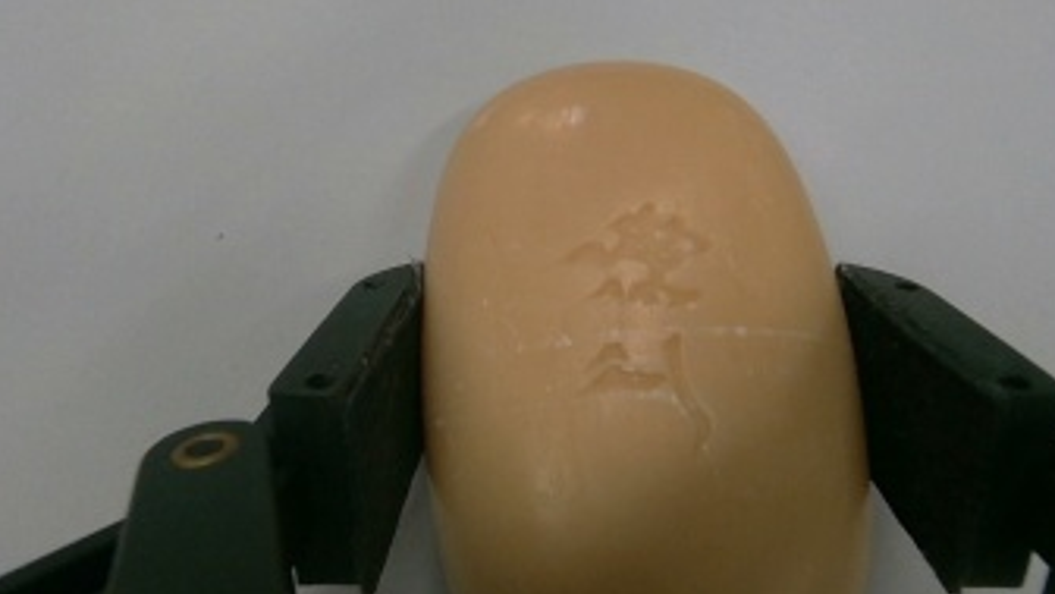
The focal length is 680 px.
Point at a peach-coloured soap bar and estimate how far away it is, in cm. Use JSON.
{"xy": [645, 432], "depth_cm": 7.1}
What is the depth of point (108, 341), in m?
0.108
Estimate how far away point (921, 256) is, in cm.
11.6
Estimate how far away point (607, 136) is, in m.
0.087
